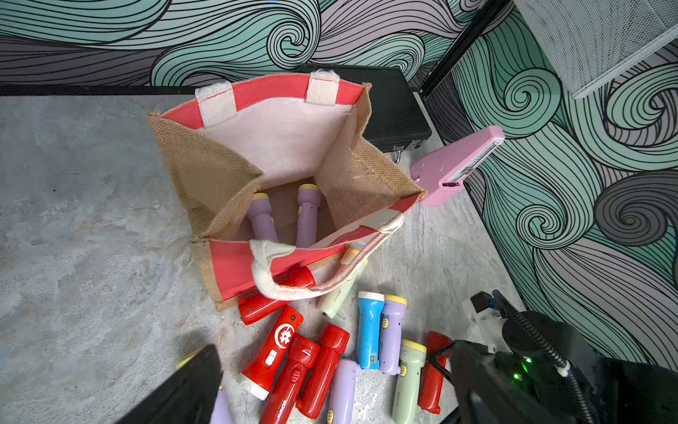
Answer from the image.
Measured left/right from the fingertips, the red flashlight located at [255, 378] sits 10.6 cm left.
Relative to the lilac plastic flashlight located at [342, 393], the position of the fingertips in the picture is higher.
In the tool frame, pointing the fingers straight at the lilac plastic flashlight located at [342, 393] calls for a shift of 1.3 cm right and 29.9 cm down.
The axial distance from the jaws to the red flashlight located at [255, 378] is 13.1 cm.
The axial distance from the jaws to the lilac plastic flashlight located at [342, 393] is 14.5 cm.
